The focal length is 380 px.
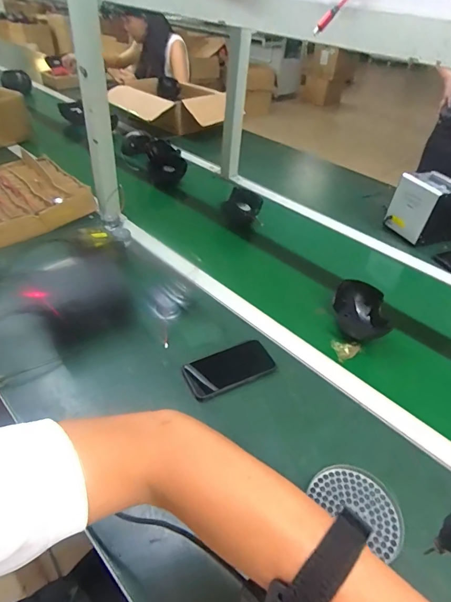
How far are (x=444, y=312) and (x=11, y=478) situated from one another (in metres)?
1.04

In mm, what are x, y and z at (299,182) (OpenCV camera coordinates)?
(280, -447, 1428)

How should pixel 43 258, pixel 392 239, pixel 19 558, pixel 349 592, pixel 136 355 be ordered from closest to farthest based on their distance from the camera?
pixel 349 592 < pixel 19 558 < pixel 136 355 < pixel 43 258 < pixel 392 239

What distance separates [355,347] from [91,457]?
1.731 ft

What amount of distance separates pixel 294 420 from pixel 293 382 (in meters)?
0.06

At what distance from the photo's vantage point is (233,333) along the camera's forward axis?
2.180 ft

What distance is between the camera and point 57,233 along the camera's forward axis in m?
0.95

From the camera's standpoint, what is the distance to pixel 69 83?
6.495 feet

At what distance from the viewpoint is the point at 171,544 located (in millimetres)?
438

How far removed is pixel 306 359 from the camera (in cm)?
63.3

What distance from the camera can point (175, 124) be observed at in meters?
1.46

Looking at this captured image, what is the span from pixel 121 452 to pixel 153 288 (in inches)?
20.85

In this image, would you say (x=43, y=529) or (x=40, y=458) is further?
(x=40, y=458)

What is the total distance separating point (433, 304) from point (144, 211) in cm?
90.3

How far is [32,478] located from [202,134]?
57.54 inches

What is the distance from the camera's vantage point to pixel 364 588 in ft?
0.69

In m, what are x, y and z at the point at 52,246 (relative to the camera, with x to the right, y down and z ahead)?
(-0.411, -0.130, 0.895)

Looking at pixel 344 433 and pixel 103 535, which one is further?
pixel 344 433

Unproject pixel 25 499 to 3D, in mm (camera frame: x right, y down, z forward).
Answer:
(-122, 121, 230)

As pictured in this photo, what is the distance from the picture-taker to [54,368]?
0.61 meters

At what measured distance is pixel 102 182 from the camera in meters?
0.93

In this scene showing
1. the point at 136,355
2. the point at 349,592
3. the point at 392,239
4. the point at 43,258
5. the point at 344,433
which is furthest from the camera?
the point at 392,239

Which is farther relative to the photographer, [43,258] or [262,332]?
[43,258]
